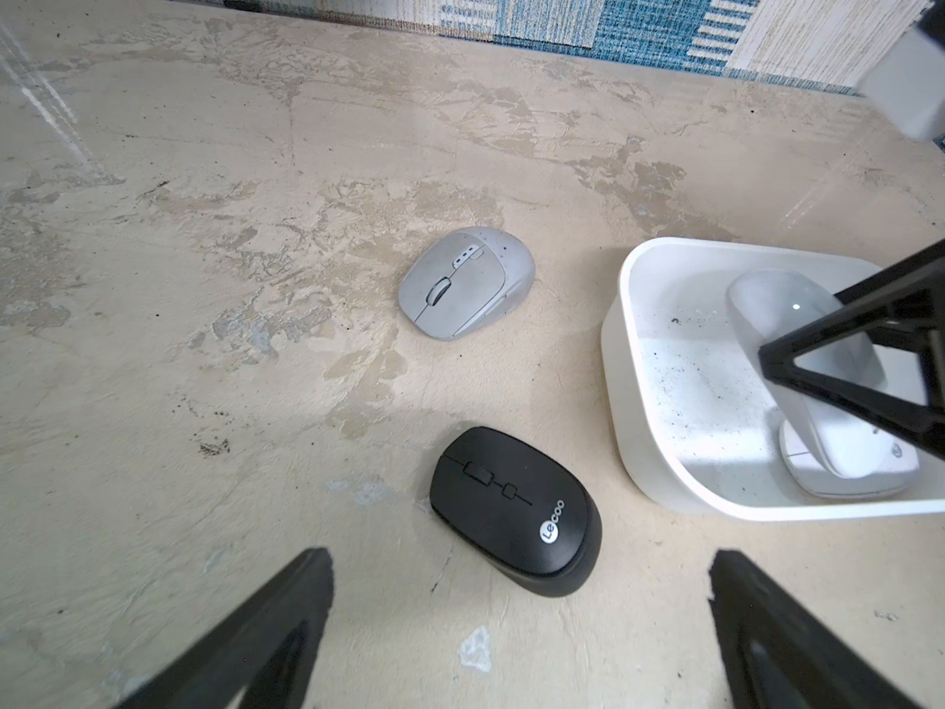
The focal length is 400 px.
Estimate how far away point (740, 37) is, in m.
0.523
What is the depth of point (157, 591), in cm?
17.6
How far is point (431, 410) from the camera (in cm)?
24.0
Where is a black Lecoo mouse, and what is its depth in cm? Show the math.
Pixel: (512, 510)
Edges: (445, 451), (594, 566)
Size in pixels = √((594 - 445)² + (566 - 451)²) = 188 px
Physical size ≈ 9.4 cm
Distance from the camera = focal length · physical size / size in pixels = 400 · 9.4 / 188 = 20.0 cm
